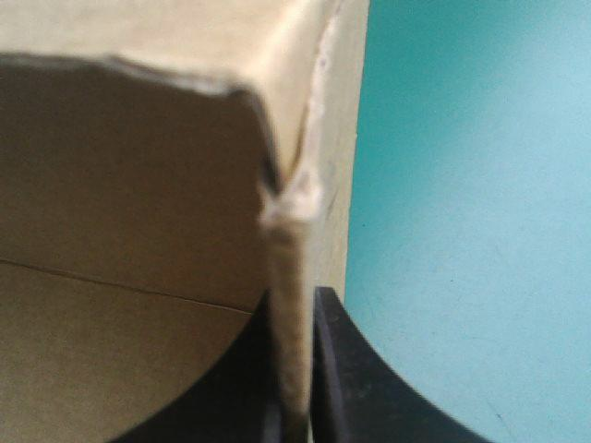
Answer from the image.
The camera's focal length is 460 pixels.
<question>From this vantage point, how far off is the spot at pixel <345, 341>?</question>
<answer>9.0 cm.</answer>
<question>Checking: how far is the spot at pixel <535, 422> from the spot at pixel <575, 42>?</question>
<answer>26.4 cm.</answer>
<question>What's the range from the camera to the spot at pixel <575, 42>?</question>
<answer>33.2 cm.</answer>
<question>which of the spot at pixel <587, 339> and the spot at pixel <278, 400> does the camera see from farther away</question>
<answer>The spot at pixel <587, 339>.</answer>
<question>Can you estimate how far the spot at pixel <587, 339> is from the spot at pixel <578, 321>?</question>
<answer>0.9 cm.</answer>
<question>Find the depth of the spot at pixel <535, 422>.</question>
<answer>20.9 cm.</answer>
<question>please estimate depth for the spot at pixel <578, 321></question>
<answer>23.0 cm.</answer>
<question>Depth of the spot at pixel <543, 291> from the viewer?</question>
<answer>24.0 cm.</answer>
